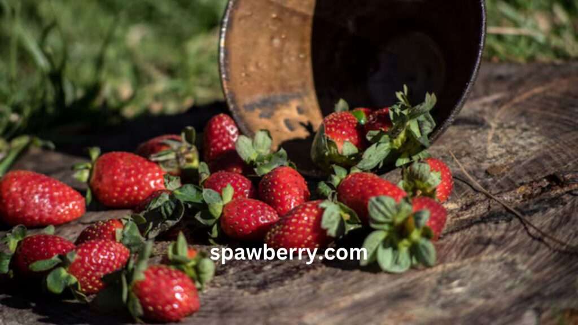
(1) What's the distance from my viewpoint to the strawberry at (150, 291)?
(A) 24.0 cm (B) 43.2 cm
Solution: B
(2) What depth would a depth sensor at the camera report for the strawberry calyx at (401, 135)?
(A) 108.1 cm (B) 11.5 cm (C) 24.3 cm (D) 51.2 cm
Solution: D
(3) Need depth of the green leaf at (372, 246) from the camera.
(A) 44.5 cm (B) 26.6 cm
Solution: A
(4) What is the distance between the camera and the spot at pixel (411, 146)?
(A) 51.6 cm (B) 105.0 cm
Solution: A
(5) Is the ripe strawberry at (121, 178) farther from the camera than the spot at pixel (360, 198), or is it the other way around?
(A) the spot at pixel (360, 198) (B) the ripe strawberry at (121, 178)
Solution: B
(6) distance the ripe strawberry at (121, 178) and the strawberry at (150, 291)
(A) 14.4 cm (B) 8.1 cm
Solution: A
